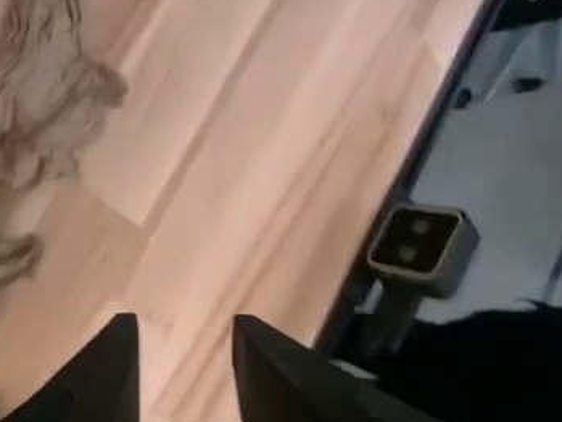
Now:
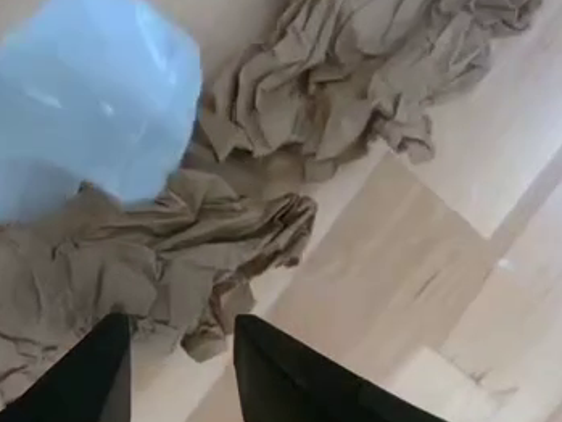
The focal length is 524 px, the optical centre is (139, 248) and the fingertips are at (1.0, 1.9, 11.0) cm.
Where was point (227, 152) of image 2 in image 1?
out of view
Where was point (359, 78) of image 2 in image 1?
[33, 137]
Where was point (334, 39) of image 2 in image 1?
[14, 114]
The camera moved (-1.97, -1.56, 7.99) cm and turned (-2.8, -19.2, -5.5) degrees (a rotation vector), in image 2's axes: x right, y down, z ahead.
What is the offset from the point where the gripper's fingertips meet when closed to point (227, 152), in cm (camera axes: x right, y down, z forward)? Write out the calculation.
Match in image 1: out of view, so can't triangulate
Depth by eye ≈ 12.8 cm
Right of the camera = (x - centre x) × depth / focal length = (227 - 139) × 12.8 / 524 = 2.1 cm
Down from the camera = (y - centre y) × depth / focal length = (152 - 248) × 12.8 / 524 = -2.3 cm
From the fingertips = (right, down, depth) - fingertips = (2.1, -2.3, 12.8) - (1.0, 1.9, 11.0) = (1.1, -4.2, 1.8) cm
Between the fingers? no
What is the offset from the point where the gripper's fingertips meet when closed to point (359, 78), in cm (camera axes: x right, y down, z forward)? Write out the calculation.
Match in image 1: (33, 137)
Lens distortion: small
Corrected for the turn = (33, 137) rotated by (2.8, 19.2, 5.5) degrees = (222, 109)
Parallax in x = 222 - 359 = -137 px
Pixels from centre = 222 - 139 = 83 px
Depth = (focal length × move right - pixels from centre × move ahead) / parallax = (524 × (-1.97) - 83 × 7.99) / (-137) = (-1032.28 - 663.17) / (-137) = -1695.45 / (-137) = 12.4 cm
Right of the camera = (x - centre x) × depth / focal length = (359 - 139) × 12.4 / 524 = 5.2 cm
Down from the camera = (y - centre y) × depth / focal length = (78 - 248) × 12.4 / 524 = -4.0 cm
From the fingertips = (right, down, depth) - fingertips = (5.2, -4.0, 12.4) - (1.0, 1.9, 11.0) = (4.2, -5.9, 1.4) cm
Between the fingers? no
